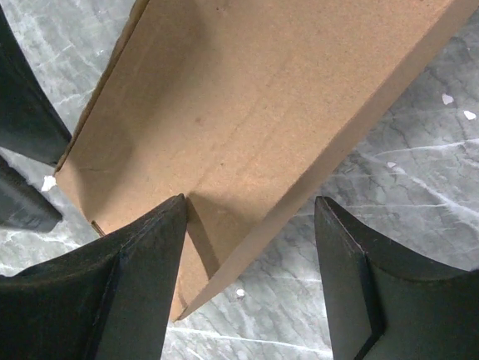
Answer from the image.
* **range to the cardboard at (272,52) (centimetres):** 12.3
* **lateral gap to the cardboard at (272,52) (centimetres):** 0.8 to the right
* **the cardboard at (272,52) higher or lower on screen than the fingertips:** higher
